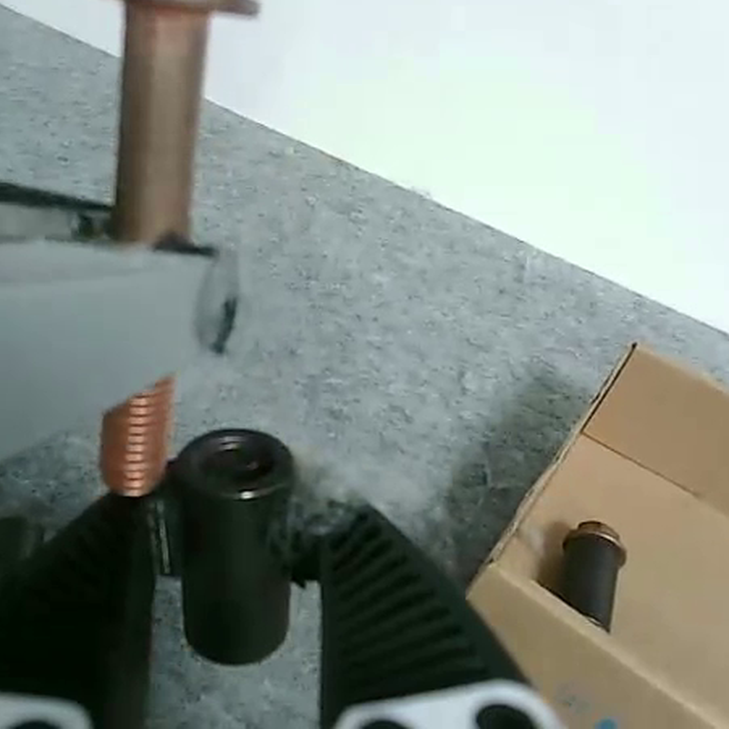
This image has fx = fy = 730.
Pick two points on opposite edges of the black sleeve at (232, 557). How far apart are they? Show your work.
Physical size ≈ 3.8 cm
Endpoints: (232, 429), (232, 665)
Size in the image = 665 − 429 = 236 px
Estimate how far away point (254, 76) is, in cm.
52.3
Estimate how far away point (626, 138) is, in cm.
41.2
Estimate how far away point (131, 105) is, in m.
0.083
